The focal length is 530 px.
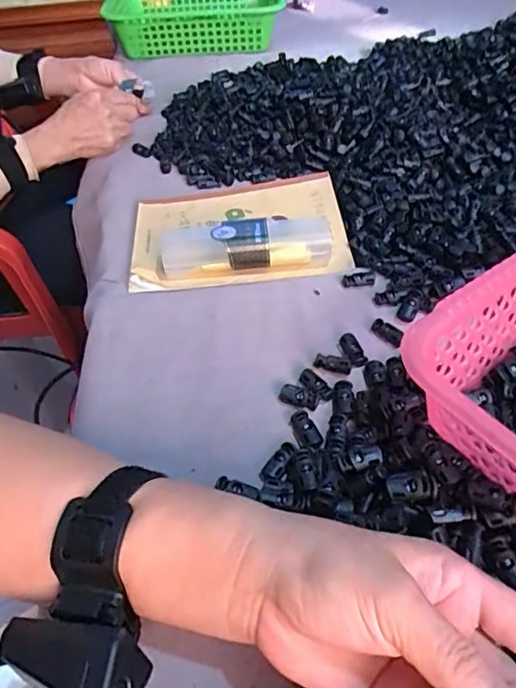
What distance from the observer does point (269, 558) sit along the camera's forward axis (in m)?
0.237

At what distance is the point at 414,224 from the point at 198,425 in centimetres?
28.5

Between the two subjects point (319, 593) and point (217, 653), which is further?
point (217, 653)

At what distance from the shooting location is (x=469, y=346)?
13.91 inches

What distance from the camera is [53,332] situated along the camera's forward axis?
0.722 m

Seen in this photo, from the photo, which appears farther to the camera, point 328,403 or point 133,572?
point 328,403

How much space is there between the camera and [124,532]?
0.263m

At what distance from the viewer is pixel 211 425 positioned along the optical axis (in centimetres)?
38.2

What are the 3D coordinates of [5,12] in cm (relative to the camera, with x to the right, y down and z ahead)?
(-71.9, -94.2, 142.8)

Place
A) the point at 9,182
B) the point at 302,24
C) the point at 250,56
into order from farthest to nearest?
the point at 302,24
the point at 250,56
the point at 9,182

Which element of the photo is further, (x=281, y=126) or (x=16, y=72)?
(x=16, y=72)

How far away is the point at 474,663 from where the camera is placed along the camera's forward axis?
7.91 inches

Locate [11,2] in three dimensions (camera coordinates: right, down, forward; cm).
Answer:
(-70.4, -97.3, 143.1)

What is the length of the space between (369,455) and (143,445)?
0.503 feet

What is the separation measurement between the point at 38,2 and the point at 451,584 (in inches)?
69.43

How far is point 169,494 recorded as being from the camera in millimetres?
274

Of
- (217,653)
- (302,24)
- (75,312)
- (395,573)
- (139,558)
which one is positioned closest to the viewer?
(395,573)

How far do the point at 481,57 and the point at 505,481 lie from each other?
25.54 inches

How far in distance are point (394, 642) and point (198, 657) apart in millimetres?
126

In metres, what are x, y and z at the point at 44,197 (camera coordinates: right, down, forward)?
(-0.279, -0.192, 0.677)

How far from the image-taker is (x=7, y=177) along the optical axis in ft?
2.034

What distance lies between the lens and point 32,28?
151.7 cm

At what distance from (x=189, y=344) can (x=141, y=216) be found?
0.201 meters
